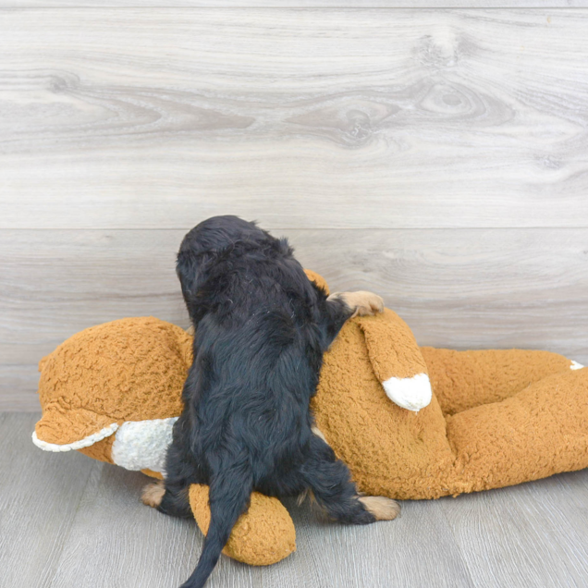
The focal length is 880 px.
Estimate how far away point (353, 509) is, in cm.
73.5
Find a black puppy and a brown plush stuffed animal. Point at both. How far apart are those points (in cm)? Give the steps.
Black puppy: pixel (253, 385), depth ~ 68.8 cm
Brown plush stuffed animal: pixel (365, 415), depth ~ 75.8 cm
Gap across the image ~ 10.2 cm
Depth gap = 75.8 - 68.8 = 7.0 cm
Total distance = sqrt(gap across the image**2 + depth gap**2) = sqrt(10.2**2 + 7.0**2) = 12.4 cm
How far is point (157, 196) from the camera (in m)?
0.888
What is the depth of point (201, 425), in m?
0.694
